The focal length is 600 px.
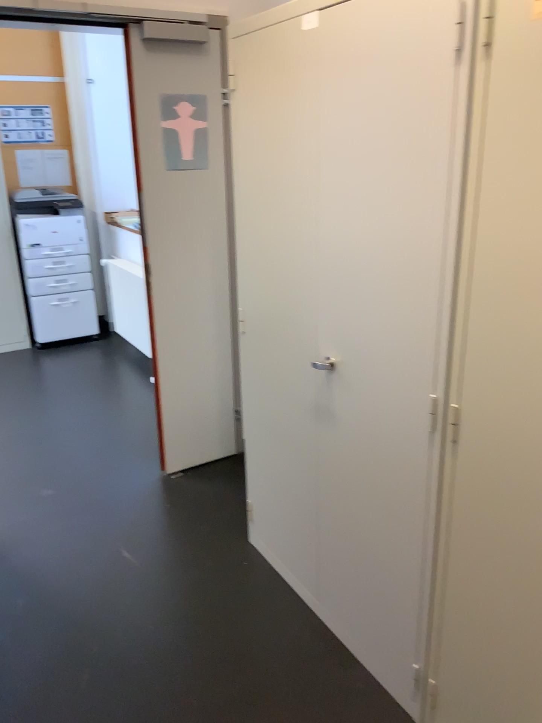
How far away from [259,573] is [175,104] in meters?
1.93

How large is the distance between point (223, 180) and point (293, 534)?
5.17 feet

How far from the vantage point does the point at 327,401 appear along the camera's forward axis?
69.1 inches

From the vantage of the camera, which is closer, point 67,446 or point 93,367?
point 67,446

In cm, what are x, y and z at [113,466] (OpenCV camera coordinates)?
(-80, 58, 309)

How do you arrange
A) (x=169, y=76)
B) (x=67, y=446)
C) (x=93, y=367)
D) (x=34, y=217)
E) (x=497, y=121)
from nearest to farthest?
(x=497, y=121), (x=169, y=76), (x=67, y=446), (x=93, y=367), (x=34, y=217)

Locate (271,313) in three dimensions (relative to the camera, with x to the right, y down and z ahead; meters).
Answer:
(0.00, -0.13, 1.95)

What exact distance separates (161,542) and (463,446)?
1554 mm

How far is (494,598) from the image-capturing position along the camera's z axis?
1.33m

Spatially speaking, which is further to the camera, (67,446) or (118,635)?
(67,446)

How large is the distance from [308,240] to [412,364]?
497 mm

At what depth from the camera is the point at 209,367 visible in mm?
3002

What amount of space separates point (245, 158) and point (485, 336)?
3.43ft

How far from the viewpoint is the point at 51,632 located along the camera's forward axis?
2.03 meters

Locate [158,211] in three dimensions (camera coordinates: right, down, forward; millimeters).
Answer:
(-484, -613, 2607)

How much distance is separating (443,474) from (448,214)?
59 centimetres

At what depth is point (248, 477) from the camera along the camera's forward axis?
92.4 inches

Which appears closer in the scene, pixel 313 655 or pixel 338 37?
pixel 338 37

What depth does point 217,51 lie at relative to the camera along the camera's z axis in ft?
8.28

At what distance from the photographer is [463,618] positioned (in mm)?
1433

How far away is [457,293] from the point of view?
1.25m

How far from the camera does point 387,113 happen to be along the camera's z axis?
4.36ft

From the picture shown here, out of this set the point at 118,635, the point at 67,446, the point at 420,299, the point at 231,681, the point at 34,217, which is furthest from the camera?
the point at 34,217
